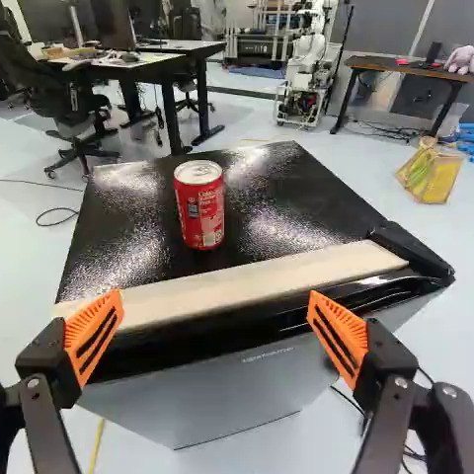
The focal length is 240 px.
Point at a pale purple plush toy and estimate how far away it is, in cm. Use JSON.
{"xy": [463, 58], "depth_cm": 189.0}
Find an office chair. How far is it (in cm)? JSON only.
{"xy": [51, 93], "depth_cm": 159.1}
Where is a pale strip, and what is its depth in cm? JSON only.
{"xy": [245, 285], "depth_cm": 28.4}
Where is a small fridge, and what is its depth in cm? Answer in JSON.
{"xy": [305, 202], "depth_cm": 40.0}
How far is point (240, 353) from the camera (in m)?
0.258
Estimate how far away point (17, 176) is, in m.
2.087
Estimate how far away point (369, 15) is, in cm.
231.8
